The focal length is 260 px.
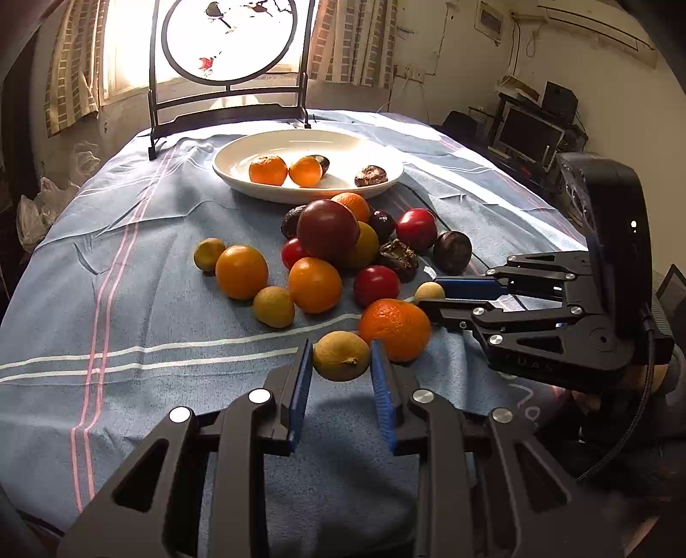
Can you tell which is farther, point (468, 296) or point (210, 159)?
point (210, 159)

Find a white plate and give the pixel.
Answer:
(240,174)

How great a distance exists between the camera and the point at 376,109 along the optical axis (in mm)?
1169

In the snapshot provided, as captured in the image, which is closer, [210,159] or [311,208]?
[311,208]

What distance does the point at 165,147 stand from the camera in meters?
0.44

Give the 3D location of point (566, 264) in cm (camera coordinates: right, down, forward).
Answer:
(16.5, -1.3, 13.9)

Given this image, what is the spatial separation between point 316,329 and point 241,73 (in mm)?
578

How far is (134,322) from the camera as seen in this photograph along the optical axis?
0.15m

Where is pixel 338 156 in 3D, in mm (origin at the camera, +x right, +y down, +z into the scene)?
(-2, -205, 396)

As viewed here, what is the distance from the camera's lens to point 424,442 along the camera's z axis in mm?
61

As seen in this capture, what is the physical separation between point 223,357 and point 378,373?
10.1cm

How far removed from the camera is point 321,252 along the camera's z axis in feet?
0.55

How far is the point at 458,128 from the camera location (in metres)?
1.16

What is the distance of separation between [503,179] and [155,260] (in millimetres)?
623

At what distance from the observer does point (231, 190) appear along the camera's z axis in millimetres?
290

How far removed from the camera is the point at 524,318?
0.12 meters

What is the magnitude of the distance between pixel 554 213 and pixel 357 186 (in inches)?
16.99

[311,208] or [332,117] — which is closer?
[311,208]
